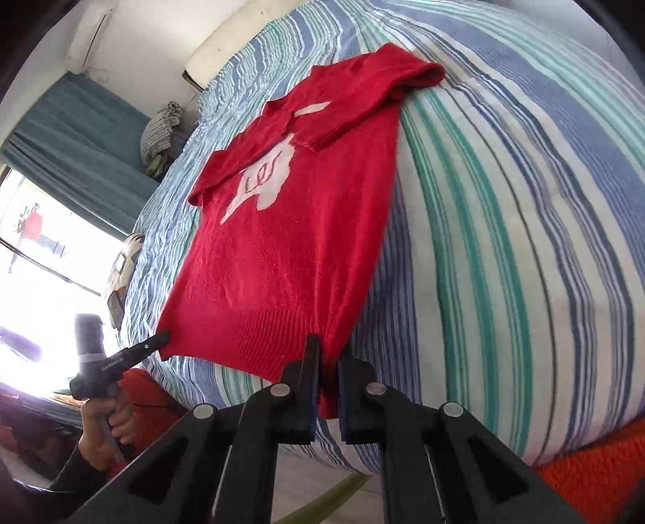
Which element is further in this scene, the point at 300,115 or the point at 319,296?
the point at 300,115

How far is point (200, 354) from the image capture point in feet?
0.736

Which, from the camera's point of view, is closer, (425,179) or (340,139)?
(425,179)

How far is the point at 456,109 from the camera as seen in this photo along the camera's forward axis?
0.155 meters

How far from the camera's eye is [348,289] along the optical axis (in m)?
0.134

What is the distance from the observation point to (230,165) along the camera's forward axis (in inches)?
14.62

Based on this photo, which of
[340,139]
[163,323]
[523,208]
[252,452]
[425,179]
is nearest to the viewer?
[252,452]

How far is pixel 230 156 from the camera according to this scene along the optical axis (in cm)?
39.2

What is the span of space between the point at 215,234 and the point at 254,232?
0.095 metres

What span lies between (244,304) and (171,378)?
0.793 ft

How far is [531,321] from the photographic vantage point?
0.297ft

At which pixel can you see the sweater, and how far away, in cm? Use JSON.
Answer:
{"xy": [282, 250], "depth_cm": 19.3}

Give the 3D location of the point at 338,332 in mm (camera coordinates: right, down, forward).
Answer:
(8, 29, 125)

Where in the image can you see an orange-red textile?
[597, 472]

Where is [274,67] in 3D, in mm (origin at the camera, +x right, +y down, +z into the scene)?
(-223, -944, 803)

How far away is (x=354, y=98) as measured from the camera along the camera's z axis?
221 mm

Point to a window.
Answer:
[40, 250]

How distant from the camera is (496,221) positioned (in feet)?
0.384

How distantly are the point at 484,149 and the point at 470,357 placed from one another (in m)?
0.141

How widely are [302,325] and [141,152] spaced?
8.670 feet
